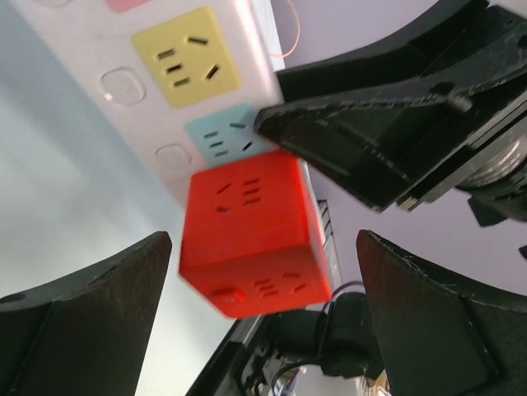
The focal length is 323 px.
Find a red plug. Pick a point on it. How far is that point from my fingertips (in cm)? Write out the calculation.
Where the fingertips would meet: pixel (262, 239), depth ~ 14.9 cm
Red plug: pixel (248, 235), depth ~ 14.8 cm
Ahead = object depth - fingertip depth = 14.8 - 14.9 = -0.1 cm
Right of the fingertips ~ -0.6 cm
Down from the fingertips ~ -0.2 cm
Straight-line distance = sqrt(ahead**2 + right**2 + down**2) = sqrt((-0.1)**2 + (-0.6)**2 + (-0.2)**2) = 0.6 cm
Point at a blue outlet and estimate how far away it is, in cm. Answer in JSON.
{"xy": [218, 140], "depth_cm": 16.8}
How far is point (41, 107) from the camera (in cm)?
19.0
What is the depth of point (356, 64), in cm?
17.1
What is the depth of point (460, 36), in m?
0.160
